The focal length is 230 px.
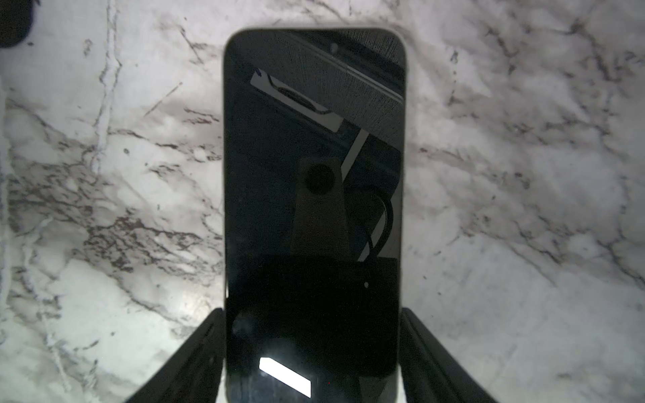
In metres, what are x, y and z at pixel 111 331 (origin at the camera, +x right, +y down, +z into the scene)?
(-0.095, 0.061, 0.106)

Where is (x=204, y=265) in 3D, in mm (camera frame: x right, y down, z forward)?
(-49, 30, 102)

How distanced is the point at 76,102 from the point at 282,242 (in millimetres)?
107

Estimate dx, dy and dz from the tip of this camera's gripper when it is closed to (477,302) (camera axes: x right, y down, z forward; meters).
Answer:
(0.074, -0.005, 0.006)

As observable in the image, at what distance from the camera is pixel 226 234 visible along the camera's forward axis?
9.2cm

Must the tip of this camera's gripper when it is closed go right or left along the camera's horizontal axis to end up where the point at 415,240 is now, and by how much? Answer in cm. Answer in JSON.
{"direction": "right", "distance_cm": 4.6}

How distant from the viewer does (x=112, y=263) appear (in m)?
0.10

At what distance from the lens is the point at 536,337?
0.10 m

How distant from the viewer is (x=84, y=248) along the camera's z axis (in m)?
0.10

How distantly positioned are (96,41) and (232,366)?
0.14 m

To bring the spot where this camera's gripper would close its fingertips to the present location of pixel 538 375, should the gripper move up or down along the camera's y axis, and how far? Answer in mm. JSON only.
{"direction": "down", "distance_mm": 26}

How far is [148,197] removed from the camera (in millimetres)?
101

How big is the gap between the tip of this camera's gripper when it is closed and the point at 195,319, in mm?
55

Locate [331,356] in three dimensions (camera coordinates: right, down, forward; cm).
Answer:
(0.7, 6.1, 9.0)

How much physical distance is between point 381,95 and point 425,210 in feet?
0.16

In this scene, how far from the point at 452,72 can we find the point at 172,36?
0.389ft

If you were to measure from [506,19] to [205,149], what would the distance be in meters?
0.14

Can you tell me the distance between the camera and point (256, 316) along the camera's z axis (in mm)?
92

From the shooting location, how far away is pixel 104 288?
4.12 inches

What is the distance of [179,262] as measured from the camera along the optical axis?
10.3cm

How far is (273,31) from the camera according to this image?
0.298 ft

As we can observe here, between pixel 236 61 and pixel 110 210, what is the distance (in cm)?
8.4
